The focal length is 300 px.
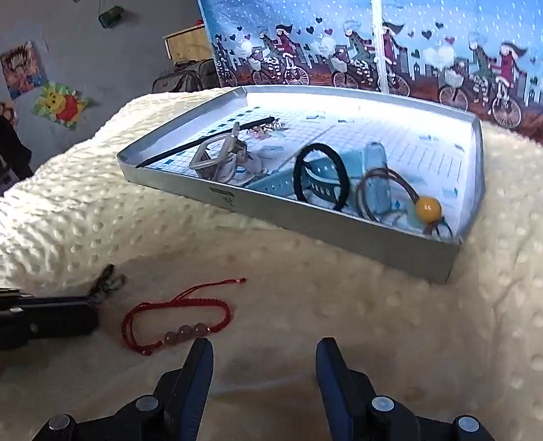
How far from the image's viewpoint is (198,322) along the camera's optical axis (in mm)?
156

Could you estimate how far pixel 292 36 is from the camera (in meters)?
0.94

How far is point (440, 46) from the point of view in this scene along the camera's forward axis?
662mm

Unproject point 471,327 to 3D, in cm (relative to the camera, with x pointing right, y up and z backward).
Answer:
(10.8, -5.2, -12.9)

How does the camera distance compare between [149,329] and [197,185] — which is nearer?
[149,329]

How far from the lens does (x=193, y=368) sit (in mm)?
90

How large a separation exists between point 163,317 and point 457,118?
0.36 meters

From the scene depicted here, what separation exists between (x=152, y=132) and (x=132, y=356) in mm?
303

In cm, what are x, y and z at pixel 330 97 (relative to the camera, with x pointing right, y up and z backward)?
(8.1, 17.2, -39.0)

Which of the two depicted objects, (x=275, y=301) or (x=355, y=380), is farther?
(x=275, y=301)

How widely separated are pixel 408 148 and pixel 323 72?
820 millimetres

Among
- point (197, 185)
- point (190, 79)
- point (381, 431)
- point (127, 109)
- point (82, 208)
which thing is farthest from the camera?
point (190, 79)

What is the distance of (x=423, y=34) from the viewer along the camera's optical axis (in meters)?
0.67

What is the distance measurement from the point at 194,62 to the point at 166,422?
1.65 m

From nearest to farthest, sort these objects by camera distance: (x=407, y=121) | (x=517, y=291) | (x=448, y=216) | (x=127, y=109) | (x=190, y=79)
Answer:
(x=517, y=291)
(x=448, y=216)
(x=407, y=121)
(x=127, y=109)
(x=190, y=79)

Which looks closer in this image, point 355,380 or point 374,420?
point 374,420

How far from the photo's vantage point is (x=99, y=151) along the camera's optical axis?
1.253 feet

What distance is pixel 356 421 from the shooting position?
0.07 metres

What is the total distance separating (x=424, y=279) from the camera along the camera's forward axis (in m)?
0.16

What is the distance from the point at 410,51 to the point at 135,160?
0.82 m

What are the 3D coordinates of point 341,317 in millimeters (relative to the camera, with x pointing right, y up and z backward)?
(36, -49, -147)

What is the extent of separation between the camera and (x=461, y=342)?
0.401ft

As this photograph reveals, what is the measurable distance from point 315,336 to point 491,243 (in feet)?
0.47
